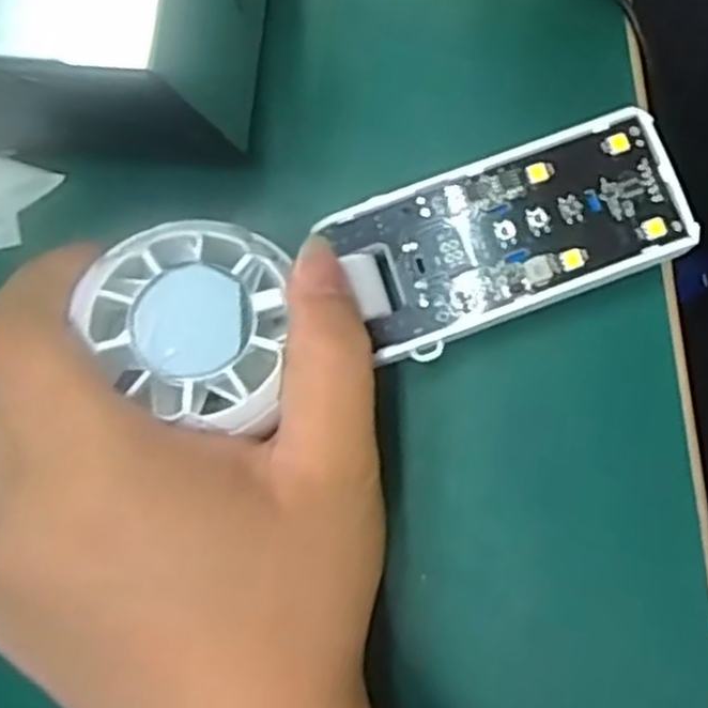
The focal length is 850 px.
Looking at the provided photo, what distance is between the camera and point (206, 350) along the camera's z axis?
218 mm

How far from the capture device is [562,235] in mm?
234

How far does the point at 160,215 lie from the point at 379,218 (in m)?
0.086

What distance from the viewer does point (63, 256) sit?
0.236 m

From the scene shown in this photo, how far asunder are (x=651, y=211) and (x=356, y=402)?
98 mm

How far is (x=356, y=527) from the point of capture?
0.227 meters

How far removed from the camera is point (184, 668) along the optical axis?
213 mm

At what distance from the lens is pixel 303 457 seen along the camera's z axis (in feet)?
0.713

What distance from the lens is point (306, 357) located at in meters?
0.219

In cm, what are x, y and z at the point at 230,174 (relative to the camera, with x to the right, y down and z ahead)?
(-3.9, -6.0, 28.2)

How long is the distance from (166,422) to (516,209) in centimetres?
10.6

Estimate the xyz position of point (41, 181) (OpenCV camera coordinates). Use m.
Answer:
(-0.097, -0.057, 0.285)

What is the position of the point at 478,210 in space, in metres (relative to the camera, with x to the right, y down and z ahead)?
(0.036, -0.042, 0.239)

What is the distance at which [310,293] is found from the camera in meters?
0.222

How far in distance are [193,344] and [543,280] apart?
0.093 meters

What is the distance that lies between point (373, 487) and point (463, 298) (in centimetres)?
5.5

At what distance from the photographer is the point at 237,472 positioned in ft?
0.701
